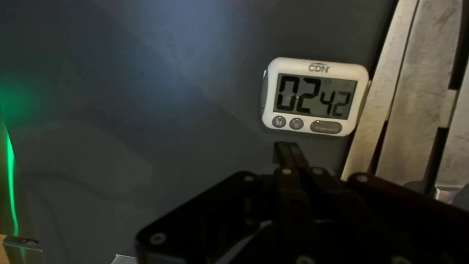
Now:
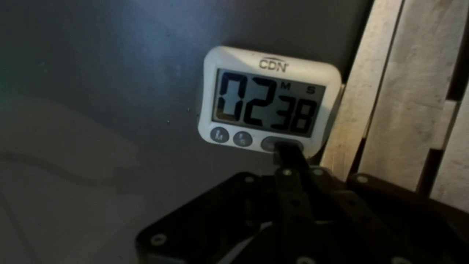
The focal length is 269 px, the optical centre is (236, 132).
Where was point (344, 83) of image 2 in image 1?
[371, 79]
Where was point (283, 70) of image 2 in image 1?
[325, 71]
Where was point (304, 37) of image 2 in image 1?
[339, 47]
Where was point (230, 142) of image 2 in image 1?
[286, 126]
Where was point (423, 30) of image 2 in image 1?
[428, 39]
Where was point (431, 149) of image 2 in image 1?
[438, 128]
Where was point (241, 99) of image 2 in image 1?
[294, 94]
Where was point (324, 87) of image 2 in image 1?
[356, 81]
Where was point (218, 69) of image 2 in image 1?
[279, 73]
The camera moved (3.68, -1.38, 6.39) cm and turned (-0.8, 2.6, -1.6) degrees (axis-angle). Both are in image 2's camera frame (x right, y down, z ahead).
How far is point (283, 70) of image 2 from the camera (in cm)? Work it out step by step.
In image 1: (325, 71)
Lens distortion: small
With the camera's turn undone = (325, 71) rotated by (0.8, -2.6, 1.6) degrees = (314, 70)
Shift in x = 314 - 283 = 31 px
Pixels from centre = 314 - 236 = 78 px
Depth = (focal length × move right - pixels from centre × move ahead) / shift = (269 × 3.68 - 78 × 6.39) / 31 = (989.92 - 498.42) / 31 = 491.5 / 31 = 15.9 cm
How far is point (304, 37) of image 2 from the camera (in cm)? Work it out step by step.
In image 1: (339, 47)
Lens distortion: small
With the camera's turn undone = (339, 47) rotated by (0.8, -2.6, 1.6) degrees = (328, 47)
Shift in x = 328 - 304 = 24 px
Pixels from centre = 328 - 236 = 92 px
Depth = (focal length × move right - pixels from centre × move ahead) / shift = (269 × 3.68 - 92 × 6.39) / 24 = (989.92 - 587.88) / 24 = 402.04 / 24 = 16.8 cm
